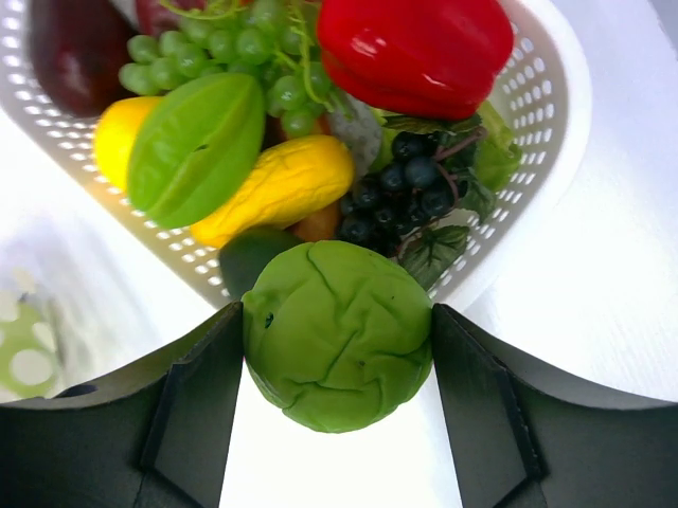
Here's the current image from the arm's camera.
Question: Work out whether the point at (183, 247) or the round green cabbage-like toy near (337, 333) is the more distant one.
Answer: The point at (183, 247).

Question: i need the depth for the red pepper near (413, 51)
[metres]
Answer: 0.188m, roughly.

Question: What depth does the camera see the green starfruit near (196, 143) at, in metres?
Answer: It's about 0.212m away.

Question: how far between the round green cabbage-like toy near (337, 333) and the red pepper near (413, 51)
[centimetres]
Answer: 13.7cm or so.

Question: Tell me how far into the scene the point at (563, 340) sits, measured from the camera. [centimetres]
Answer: The point at (563, 340) sits about 29.3cm away.

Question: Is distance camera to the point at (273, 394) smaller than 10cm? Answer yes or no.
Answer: no

